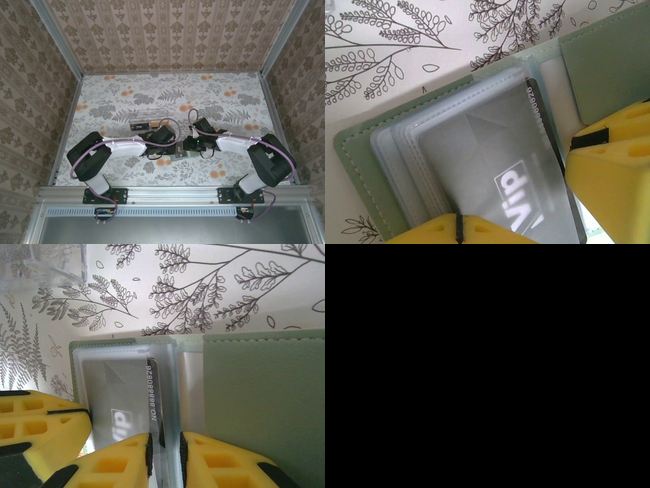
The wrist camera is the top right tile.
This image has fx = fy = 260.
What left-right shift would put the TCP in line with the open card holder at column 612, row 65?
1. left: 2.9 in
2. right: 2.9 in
2. right: 2.9 in
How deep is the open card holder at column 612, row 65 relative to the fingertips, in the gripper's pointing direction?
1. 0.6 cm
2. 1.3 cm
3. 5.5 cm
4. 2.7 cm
3. 5.5 cm
